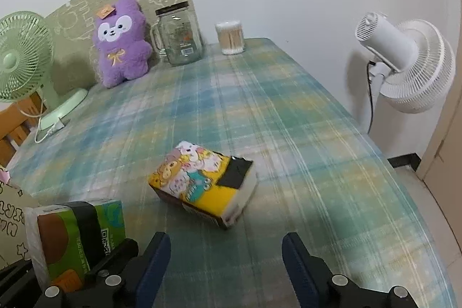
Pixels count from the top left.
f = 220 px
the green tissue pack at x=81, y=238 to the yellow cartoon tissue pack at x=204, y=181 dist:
93 mm.
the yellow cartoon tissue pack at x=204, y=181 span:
77 mm.
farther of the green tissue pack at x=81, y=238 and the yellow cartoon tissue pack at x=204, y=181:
The yellow cartoon tissue pack.
